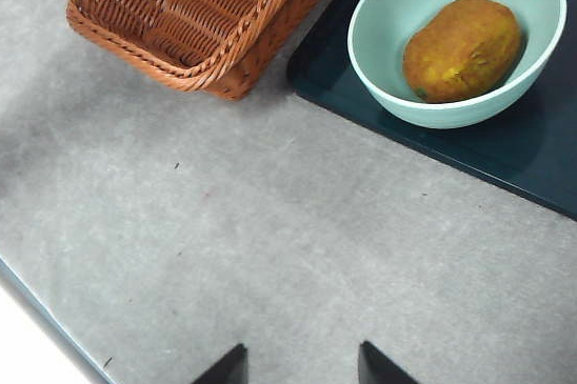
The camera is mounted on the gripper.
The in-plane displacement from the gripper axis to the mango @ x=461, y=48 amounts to 93 millimeters right and 78 millimeters up.
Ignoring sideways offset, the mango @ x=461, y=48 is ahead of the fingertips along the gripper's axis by 196 millimeters.
